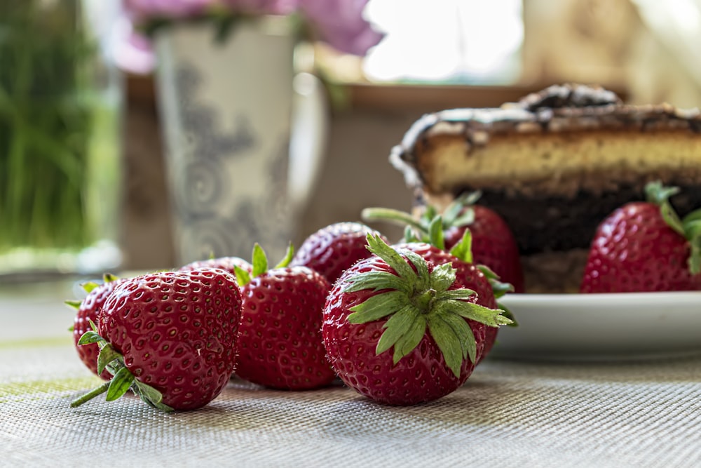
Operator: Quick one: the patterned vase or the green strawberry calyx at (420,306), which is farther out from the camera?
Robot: the patterned vase
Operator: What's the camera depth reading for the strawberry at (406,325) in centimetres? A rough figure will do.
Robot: ~24 centimetres
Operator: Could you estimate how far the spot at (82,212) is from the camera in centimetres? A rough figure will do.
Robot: ~56 centimetres
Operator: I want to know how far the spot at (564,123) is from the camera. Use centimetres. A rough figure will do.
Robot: ~37 centimetres
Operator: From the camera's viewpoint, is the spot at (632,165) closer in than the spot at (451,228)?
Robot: no
